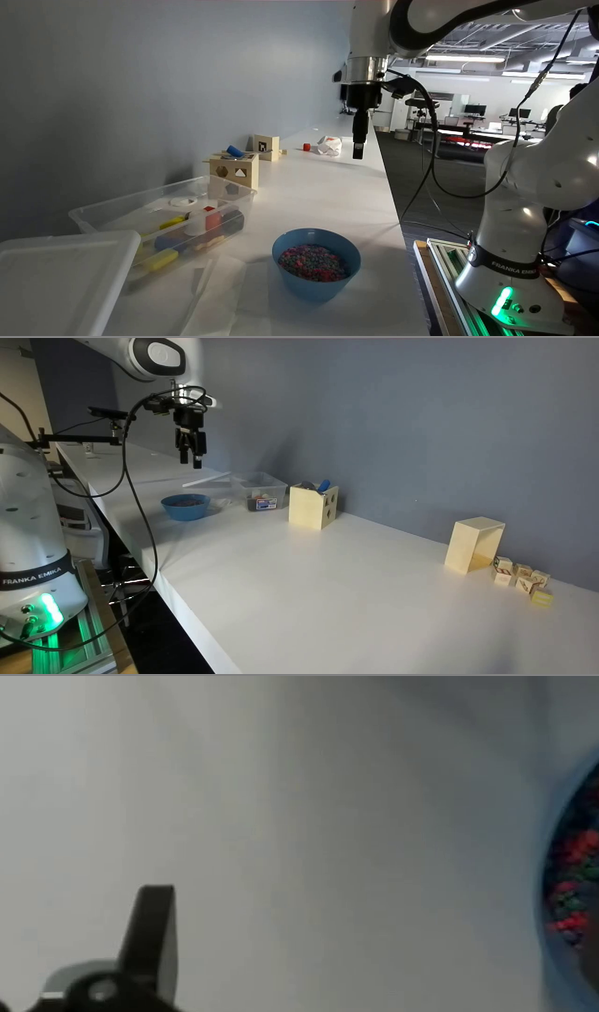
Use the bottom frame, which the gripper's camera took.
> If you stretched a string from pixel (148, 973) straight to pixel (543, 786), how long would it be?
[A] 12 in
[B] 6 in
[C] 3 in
[A] 12 in
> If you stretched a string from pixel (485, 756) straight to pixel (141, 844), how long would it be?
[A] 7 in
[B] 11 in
[A] 7 in
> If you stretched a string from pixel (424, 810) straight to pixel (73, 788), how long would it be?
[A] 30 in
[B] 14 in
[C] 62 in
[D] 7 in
[D] 7 in
